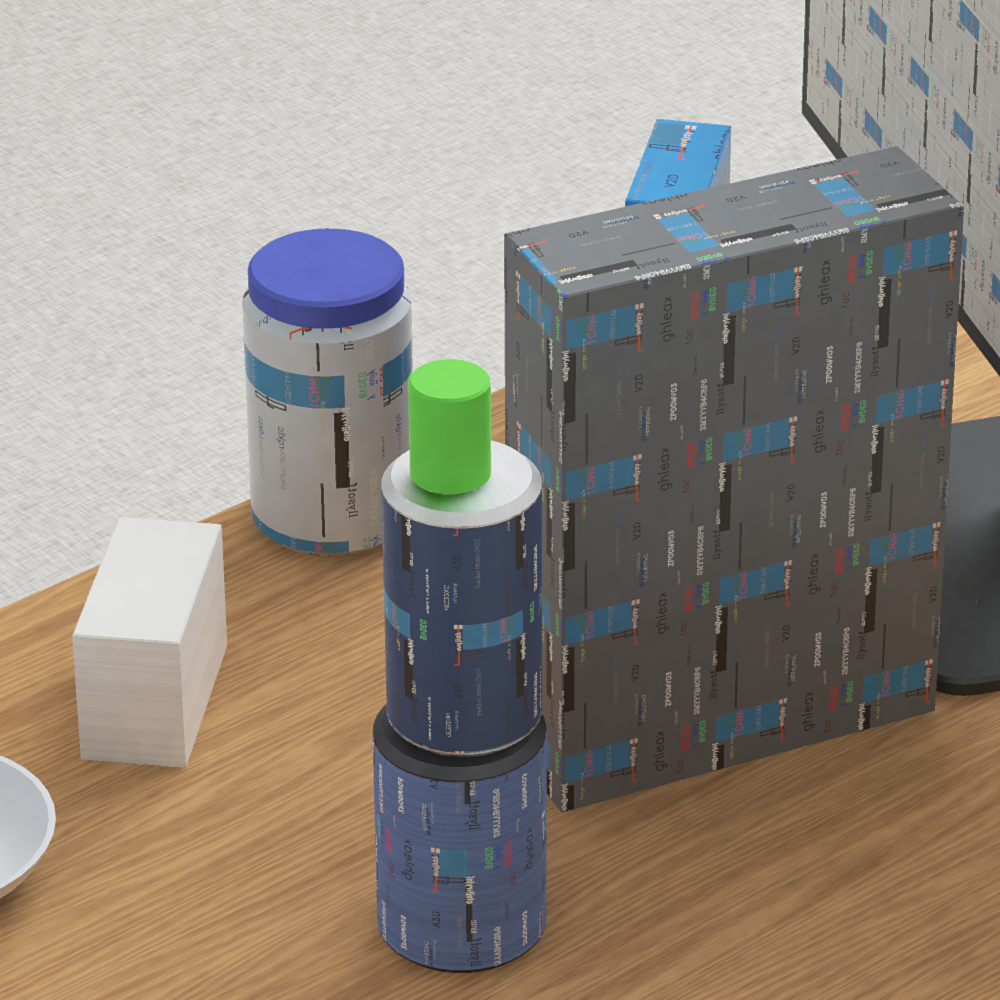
the cylinder at 449,426 camera range (meters) = 1.79
pixel 325,349 observed depth (meters) = 2.12
sensor-to-box at 150,642 distance (meters) = 2.01
depth to pixel 240,276 (meters) = 3.76
